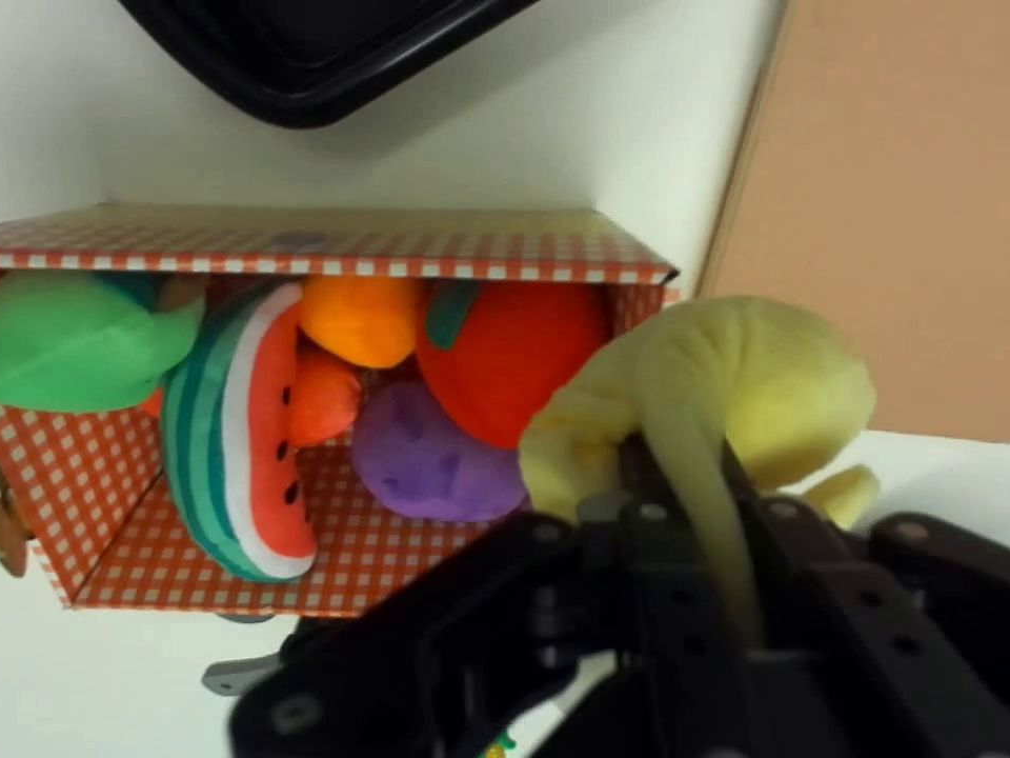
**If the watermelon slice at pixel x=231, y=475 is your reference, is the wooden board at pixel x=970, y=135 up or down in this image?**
up

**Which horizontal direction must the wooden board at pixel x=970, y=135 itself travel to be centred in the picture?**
left

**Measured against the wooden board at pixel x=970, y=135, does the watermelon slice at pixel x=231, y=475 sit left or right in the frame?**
left

